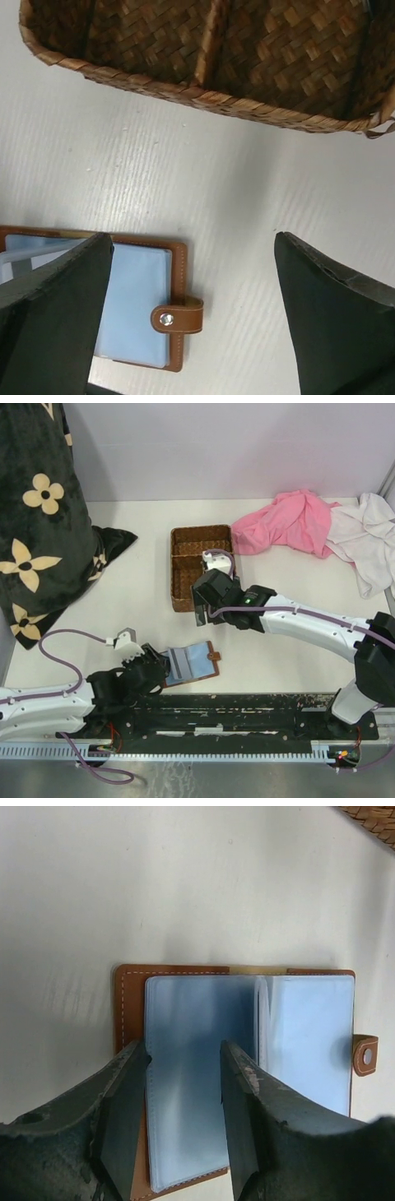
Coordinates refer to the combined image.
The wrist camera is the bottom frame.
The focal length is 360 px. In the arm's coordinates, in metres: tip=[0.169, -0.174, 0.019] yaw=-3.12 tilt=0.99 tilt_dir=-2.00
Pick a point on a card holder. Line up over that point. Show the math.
Card holder: pixel (309, 1029)
Spot straight below the gripper: (171, 1046)
Error right in the picture ≈ 0.080 m
Error up in the picture ≈ 0.004 m
Picture right, in the arm's axes = (cos(yaw), sin(yaw)) = (cos(-3.12), sin(-3.12)) = (-1.000, -0.022)
Picture up, in the arm's axes = (-sin(yaw), cos(yaw)) = (0.022, -1.000)
Move = error right · picture right + error up · picture up = 0.080 · (-1.000, -0.022) + 0.004 · (0.022, -1.000) = (-0.080, -0.006) m
Target = tip + move = (0.169, -0.174) + (-0.080, -0.006) = (0.089, -0.180) m
Length of the move = √((-0.080)² + (-0.006)²) = 0.080 m
Lined up to begin with (within 0.02 m)? 0.080 ≥ 0.02, so no
